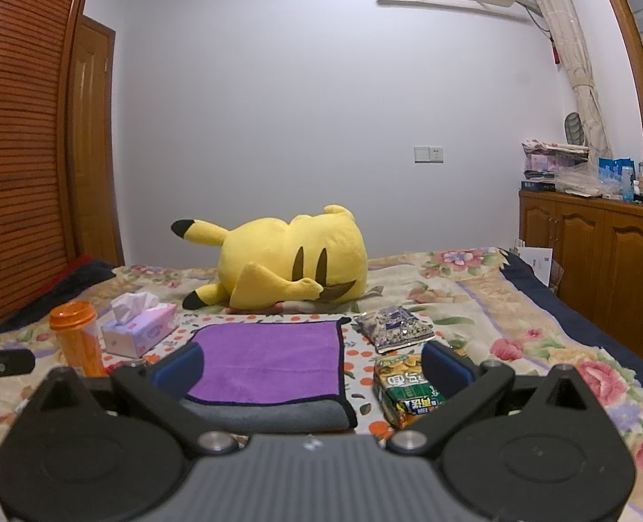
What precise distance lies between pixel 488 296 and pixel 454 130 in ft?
4.263

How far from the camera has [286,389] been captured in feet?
1.448

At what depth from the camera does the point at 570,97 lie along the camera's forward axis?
1.456 m

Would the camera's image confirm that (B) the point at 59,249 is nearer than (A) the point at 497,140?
Yes

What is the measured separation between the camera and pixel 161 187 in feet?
6.167

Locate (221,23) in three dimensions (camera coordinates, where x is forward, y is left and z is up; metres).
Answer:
(1.618, 0.619, 1.508)

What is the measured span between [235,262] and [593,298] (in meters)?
1.452

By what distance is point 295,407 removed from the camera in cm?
36.9

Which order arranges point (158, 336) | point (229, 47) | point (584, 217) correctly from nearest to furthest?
point (158, 336) < point (584, 217) < point (229, 47)

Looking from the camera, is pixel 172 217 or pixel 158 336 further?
pixel 172 217

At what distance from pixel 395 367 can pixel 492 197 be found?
5.679ft

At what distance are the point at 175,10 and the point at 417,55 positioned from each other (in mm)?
1628

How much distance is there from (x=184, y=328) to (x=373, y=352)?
1.335 feet

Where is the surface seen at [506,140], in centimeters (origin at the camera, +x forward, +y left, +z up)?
(168.4, -112.9, 73.5)

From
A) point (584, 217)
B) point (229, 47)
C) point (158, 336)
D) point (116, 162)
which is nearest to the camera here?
point (158, 336)

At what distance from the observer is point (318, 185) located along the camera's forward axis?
1.837 metres

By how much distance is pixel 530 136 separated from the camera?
1.656m

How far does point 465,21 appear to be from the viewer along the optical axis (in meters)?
1.522

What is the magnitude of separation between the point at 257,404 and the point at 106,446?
1.269 feet

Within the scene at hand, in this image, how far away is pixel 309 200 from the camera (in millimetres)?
1858

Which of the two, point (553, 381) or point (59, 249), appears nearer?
point (553, 381)

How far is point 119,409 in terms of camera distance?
76 mm

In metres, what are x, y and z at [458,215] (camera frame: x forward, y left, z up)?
(1.819, -0.806, 0.270)
